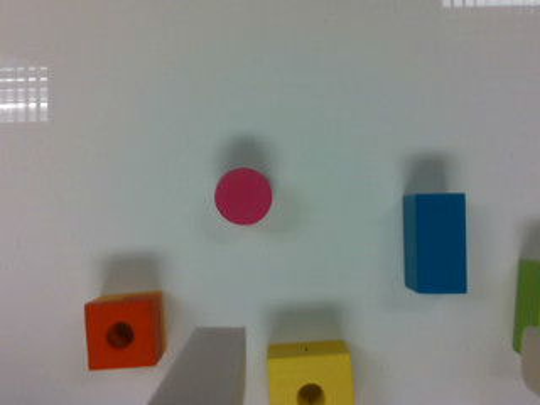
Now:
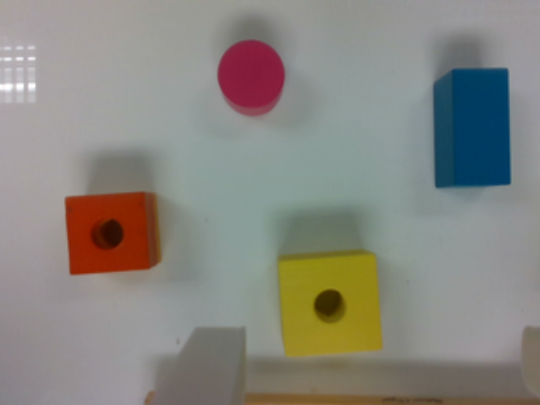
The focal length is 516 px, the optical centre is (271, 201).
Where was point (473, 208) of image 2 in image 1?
[438, 305]
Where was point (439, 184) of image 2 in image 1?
[408, 284]
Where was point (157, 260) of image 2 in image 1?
[163, 351]
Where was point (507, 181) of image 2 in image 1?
[463, 291]
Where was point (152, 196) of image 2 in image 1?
[158, 296]
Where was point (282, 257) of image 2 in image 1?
[271, 349]
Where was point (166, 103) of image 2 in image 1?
[171, 213]
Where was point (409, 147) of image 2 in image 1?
[382, 251]
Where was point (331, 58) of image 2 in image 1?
[314, 174]
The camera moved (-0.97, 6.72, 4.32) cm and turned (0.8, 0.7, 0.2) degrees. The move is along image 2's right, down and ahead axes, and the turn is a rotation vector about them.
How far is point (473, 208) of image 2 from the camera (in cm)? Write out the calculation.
Same point in image 1: (438, 305)
Lens distortion: small
Without the rotation = (438, 305) rotated by (-0.8, -0.7, -0.2) degrees = (432, 312)
Parallax in y = 312 - 208 = 104 px
Pixels from centre = 312 - 201 = 111 px
Depth = (focal length · move down - pixels from centre · move ahead) / parallax = (516 · 6.72 - 111 · 4.32) / 104 = (3467.52 - 479.52) / 104 = 2988 / 104 = 28.7 cm
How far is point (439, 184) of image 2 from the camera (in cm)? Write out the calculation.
Same point in image 1: (408, 284)
Lens distortion: small
Without the rotation = (408, 284) rotated by (-0.8, -0.7, -0.2) degrees = (402, 291)
Parallax in y = 291 - 184 = 107 px
Pixels from centre = 291 - 201 = 90 px
Depth = (focal length · move down - pixels from centre · move ahead) / parallax = (516 · 6.72 - 90 · 4.32) / 107 = (3467.52 - 388.8) / 107 = 3078.72 / 107 = 28.8 cm
